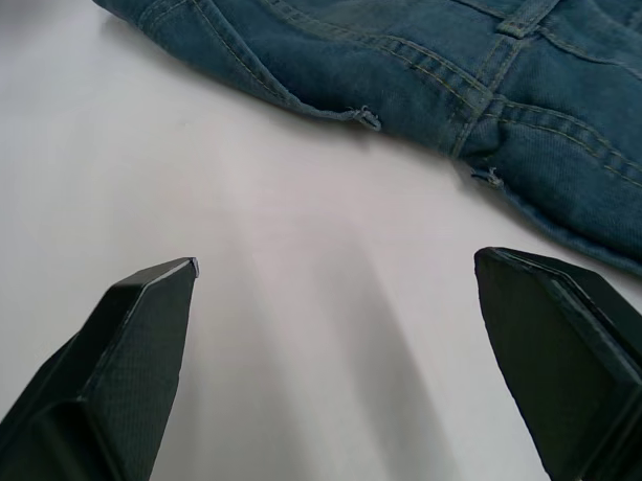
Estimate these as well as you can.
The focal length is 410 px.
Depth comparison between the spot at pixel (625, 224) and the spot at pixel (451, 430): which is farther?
the spot at pixel (625, 224)
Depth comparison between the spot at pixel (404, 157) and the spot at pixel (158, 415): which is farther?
the spot at pixel (404, 157)
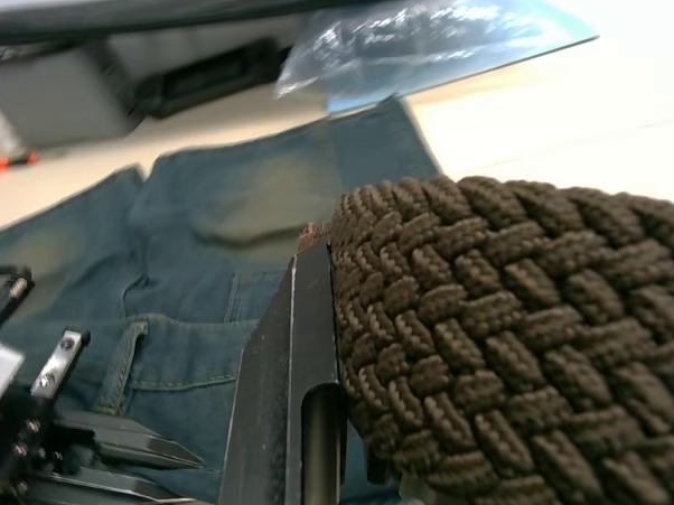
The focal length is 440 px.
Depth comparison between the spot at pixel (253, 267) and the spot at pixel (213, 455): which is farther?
the spot at pixel (253, 267)
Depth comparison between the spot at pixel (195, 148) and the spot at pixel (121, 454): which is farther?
the spot at pixel (195, 148)
